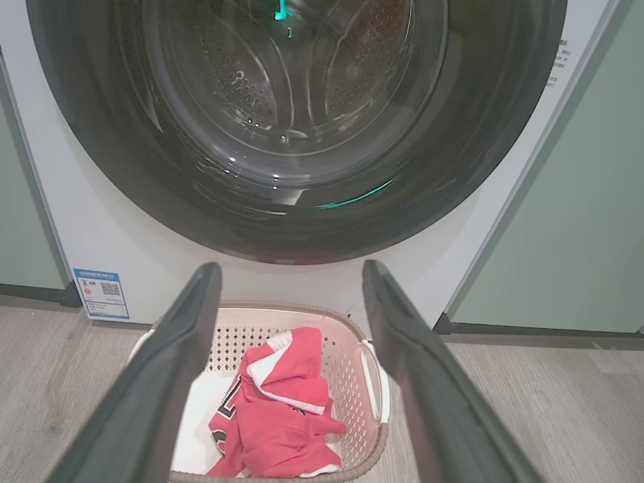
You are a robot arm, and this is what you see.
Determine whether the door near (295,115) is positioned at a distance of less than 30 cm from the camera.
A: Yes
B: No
B
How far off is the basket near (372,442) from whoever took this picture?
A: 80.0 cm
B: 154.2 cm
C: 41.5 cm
C
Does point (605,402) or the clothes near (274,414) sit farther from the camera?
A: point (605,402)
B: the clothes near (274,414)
A
